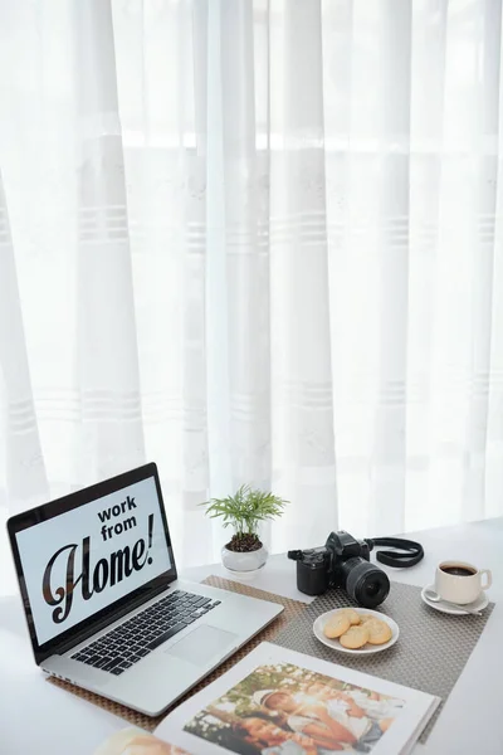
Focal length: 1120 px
Input: What would a ruler say the dslr camera located at (342, 569) is, lengthwise, in m? Just the number.
Output: 0.15
Input: Let's figure out how wide the laptop located at (121, 597) is. I need it in m. Just the number.
Output: 0.32
Input: The printed photograph of people located at (296, 716) vs the laptop located at (121, 597), which is nearer the lens?
Output: printed photograph of people
Input: Whats the length of the printed photograph of people located at (296, 716)
I need it in m. Just the number.
Output: 0.26
